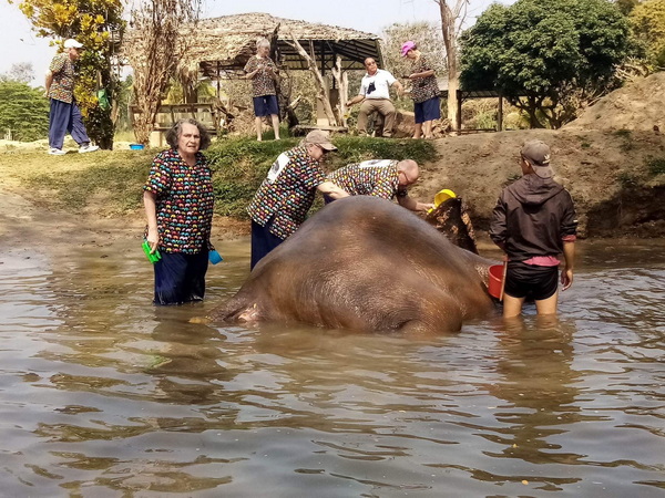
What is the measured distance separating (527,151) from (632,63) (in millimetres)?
23608

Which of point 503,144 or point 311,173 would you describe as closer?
point 311,173

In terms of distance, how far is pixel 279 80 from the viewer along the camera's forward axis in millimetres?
21156

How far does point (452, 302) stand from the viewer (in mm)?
5730

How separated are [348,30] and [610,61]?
374 inches

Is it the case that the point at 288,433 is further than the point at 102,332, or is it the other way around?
the point at 102,332

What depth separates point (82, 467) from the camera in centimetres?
313

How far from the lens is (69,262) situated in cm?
948

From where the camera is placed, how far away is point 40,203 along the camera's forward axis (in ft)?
42.2

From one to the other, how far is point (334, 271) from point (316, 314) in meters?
0.30

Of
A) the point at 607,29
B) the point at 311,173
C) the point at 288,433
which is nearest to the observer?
the point at 288,433

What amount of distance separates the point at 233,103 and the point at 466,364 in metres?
18.5

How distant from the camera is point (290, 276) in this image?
561 centimetres

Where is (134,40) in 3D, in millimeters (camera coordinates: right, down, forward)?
(-4276, -4516, 18500)

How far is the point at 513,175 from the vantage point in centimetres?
1191

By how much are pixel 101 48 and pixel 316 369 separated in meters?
15.1

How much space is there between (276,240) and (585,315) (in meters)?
2.56

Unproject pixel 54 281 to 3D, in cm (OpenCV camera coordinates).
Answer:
(-267, 31, 823)

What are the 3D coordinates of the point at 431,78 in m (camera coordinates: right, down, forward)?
(1.73, -2.98, 14.91)

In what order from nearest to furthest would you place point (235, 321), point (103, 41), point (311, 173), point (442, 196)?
point (235, 321)
point (311, 173)
point (442, 196)
point (103, 41)

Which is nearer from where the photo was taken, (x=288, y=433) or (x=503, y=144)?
(x=288, y=433)

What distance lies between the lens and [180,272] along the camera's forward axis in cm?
686

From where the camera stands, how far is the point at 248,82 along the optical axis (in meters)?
42.6
